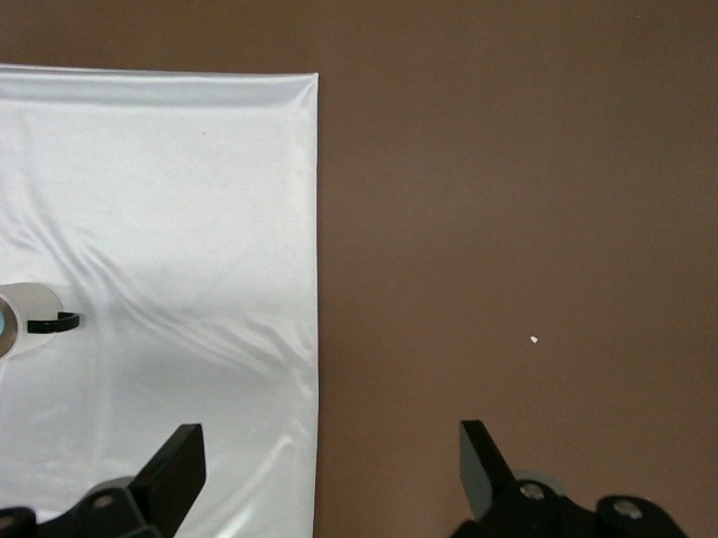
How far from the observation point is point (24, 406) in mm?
588

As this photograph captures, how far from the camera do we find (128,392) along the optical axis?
0.590 metres

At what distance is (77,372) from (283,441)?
0.967 ft

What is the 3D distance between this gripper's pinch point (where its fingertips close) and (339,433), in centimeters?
47.3

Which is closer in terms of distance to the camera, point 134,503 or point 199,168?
point 134,503

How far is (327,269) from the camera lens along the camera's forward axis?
589mm

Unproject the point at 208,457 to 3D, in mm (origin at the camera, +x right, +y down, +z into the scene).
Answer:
(-213, 260, 599)

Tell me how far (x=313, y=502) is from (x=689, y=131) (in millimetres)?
733

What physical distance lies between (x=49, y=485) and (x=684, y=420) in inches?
35.55

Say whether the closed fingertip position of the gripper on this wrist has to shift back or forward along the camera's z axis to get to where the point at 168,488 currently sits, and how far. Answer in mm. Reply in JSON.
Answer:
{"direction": "back", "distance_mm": 42}

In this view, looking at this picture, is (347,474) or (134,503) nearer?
(134,503)

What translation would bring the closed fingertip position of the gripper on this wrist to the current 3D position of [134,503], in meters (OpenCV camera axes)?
(-0.045, -0.002, -0.058)

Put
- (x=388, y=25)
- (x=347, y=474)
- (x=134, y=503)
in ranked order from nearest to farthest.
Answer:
(x=134, y=503) < (x=388, y=25) < (x=347, y=474)

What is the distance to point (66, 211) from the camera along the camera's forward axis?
57.0 centimetres

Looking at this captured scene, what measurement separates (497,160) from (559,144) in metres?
0.088

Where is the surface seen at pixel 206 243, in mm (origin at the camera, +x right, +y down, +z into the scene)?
(-207, -36, 580)

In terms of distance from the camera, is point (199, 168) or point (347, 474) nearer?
point (199, 168)

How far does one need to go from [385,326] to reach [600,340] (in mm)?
306

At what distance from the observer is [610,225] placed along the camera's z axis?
23.51 inches

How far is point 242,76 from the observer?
0.565m

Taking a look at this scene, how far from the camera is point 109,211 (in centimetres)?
57.2

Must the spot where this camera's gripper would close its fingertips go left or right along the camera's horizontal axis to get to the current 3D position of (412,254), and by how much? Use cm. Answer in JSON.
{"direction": "right", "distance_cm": 8.0}

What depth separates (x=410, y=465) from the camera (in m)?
0.613

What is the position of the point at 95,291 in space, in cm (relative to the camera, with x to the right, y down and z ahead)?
(-35.7, 2.9, 57.9)

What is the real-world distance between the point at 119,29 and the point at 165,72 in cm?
8.0

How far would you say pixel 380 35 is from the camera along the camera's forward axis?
0.569 m

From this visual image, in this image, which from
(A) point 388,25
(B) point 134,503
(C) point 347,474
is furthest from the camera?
(C) point 347,474
